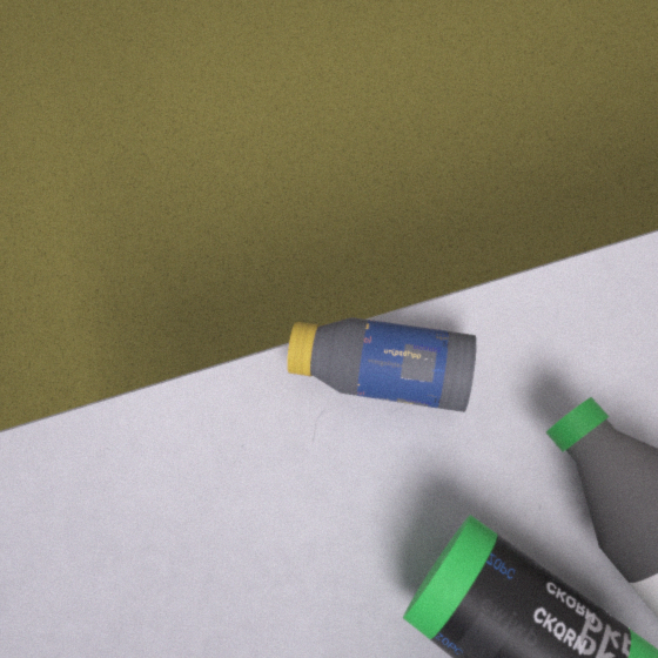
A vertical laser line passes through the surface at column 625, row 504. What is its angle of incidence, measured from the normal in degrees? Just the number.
47

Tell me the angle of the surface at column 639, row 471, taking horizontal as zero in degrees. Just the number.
26

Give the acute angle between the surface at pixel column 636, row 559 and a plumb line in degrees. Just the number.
26

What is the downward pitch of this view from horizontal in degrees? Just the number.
66

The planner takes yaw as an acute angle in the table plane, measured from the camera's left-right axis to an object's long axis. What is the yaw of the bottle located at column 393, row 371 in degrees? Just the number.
10

